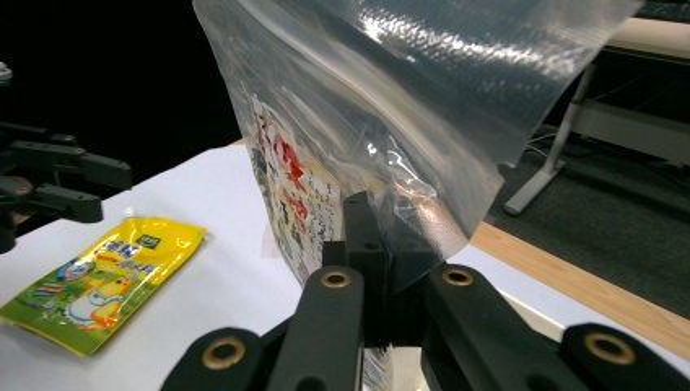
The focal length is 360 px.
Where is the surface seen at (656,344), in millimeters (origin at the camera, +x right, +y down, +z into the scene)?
(337, 161, 380)

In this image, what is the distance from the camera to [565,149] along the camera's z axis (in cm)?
188.5

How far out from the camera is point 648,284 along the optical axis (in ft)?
4.010

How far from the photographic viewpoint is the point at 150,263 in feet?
1.541

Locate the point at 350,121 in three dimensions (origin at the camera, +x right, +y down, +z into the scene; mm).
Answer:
(2, -21, 100)

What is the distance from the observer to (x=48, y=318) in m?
0.392

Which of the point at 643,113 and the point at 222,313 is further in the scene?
the point at 643,113

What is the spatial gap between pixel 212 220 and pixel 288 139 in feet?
1.410

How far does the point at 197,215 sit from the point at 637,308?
60.9 centimetres

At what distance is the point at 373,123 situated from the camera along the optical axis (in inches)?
3.59

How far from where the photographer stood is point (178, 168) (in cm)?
65.1

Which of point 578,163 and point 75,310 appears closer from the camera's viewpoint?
point 75,310

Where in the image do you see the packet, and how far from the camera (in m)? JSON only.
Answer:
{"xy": [104, 271], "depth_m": 0.452}

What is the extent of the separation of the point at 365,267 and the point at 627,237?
173.6cm

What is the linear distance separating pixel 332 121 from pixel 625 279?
154.0 centimetres

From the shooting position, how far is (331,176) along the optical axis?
13.2 centimetres

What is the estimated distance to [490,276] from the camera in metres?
0.453

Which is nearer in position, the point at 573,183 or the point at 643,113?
the point at 643,113
